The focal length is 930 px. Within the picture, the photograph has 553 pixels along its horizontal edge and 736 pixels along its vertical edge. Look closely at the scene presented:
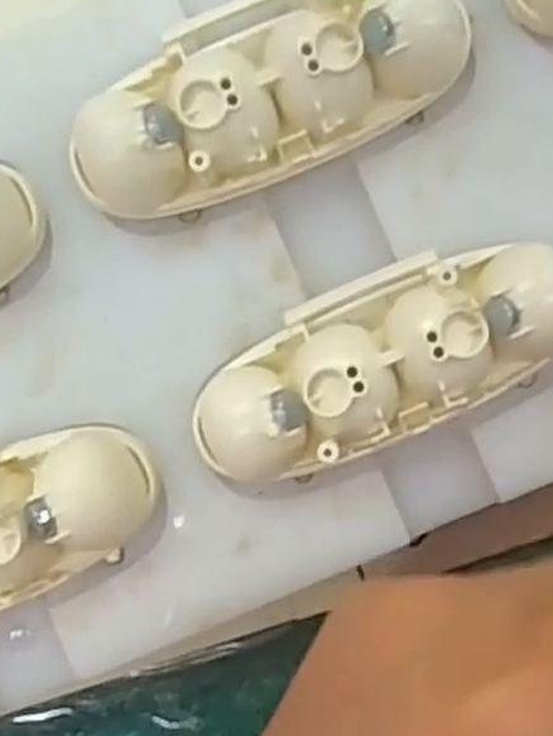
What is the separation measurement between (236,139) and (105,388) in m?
0.04

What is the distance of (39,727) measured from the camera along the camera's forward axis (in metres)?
0.17

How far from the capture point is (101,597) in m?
0.15

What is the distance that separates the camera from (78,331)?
0.15m

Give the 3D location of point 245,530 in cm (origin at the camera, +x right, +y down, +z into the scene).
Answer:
(-0.5, 2.6, 15.1)

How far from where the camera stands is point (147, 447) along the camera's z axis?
15.2 cm

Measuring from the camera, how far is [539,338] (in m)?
0.14

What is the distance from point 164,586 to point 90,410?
31mm

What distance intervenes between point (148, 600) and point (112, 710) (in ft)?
0.12

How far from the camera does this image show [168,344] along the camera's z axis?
5.99 inches

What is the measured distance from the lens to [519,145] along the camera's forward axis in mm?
148

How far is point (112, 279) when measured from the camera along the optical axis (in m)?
0.15

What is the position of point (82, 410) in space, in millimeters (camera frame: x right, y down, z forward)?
(-31, 7, 152)

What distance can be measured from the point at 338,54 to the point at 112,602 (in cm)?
9.3

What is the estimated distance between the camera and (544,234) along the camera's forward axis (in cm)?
14.8

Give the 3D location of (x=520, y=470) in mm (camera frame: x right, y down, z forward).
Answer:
(40, 17, 149)
